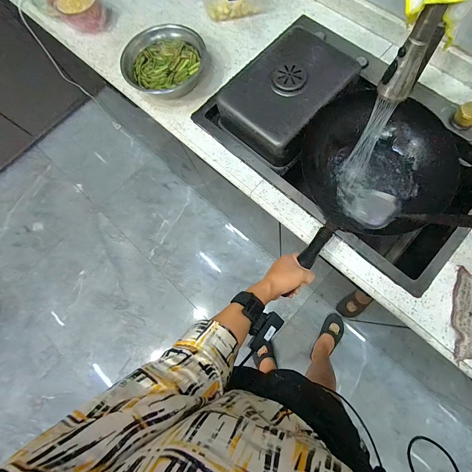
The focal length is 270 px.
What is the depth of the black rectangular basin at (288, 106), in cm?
66.4
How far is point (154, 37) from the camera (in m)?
0.69
